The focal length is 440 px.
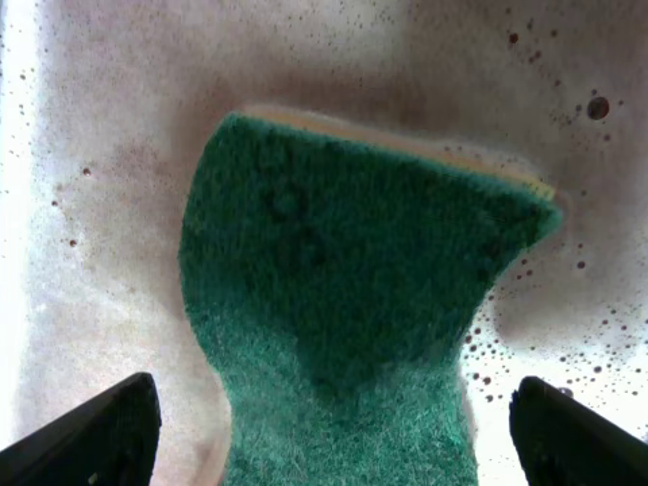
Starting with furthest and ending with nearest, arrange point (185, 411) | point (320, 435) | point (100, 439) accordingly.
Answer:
point (185, 411) → point (320, 435) → point (100, 439)

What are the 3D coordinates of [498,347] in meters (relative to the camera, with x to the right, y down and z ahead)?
(0.045, 0.027, 0.111)

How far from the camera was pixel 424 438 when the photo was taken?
97 millimetres

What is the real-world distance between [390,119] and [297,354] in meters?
0.056

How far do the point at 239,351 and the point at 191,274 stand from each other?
0.064 feet

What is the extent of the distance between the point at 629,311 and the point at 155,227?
11.9cm

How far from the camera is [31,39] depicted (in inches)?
3.94

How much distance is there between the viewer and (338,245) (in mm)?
83

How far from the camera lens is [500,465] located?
0.388 ft

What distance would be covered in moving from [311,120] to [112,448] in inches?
3.01

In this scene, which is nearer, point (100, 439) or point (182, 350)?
point (100, 439)

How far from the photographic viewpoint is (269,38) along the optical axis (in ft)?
0.318

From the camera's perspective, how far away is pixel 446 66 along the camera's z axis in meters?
0.096

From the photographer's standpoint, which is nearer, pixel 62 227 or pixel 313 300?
pixel 313 300

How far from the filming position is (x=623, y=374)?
11.0 cm

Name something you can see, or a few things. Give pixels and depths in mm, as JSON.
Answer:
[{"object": "green sponge", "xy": [346, 336], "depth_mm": 88}]

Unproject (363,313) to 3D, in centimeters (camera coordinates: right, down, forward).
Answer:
(0.8, 1.4, 8.6)

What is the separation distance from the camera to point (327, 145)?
0.080 metres
